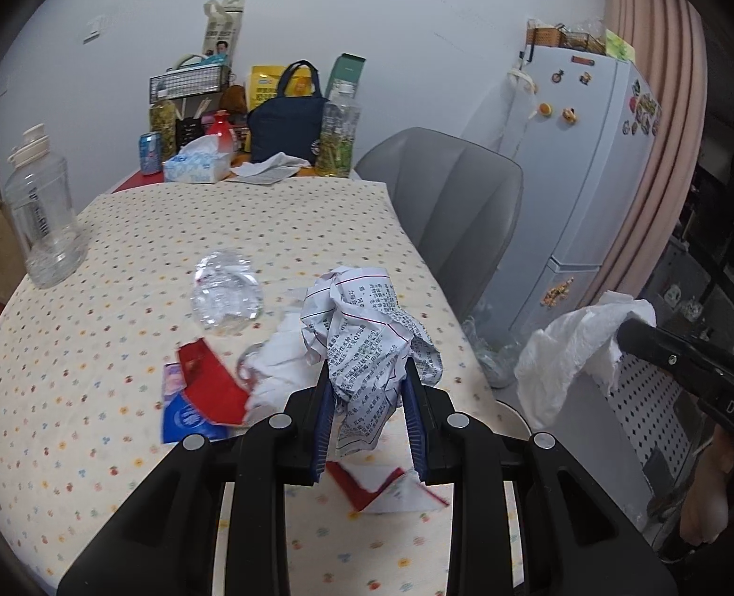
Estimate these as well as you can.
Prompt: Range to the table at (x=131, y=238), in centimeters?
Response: 33.5 centimeters.

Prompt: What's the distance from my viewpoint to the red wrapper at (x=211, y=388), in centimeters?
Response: 17.6 centimeters.

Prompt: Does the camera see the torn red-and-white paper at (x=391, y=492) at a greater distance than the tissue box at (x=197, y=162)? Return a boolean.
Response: False

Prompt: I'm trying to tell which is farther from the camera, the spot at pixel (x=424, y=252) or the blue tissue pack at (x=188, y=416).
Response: The spot at pixel (x=424, y=252).

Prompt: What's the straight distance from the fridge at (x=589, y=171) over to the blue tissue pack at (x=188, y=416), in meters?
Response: 1.163 meters.

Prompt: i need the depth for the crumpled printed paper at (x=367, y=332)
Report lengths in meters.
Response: 0.111 meters.

